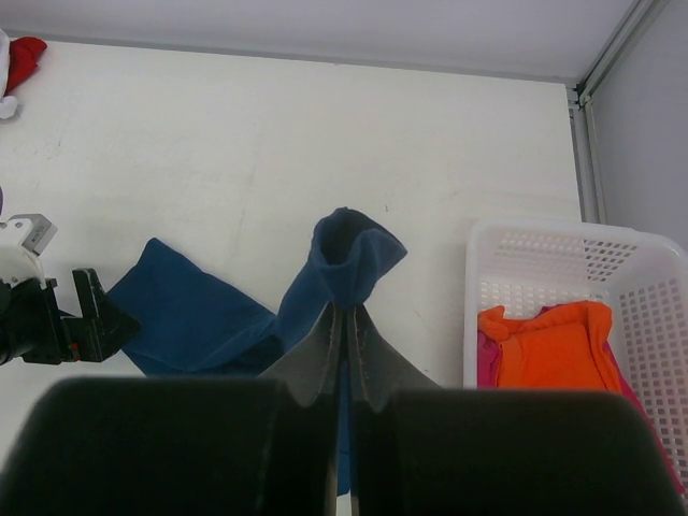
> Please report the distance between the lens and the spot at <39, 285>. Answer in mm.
407 mm.
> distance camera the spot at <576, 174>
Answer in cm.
67.1 cm.
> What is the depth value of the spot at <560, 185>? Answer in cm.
65.2 cm.
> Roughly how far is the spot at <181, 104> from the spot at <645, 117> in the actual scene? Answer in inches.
28.9 in.
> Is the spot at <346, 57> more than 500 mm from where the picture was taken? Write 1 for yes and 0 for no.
1
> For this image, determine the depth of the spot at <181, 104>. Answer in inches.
28.2 in.
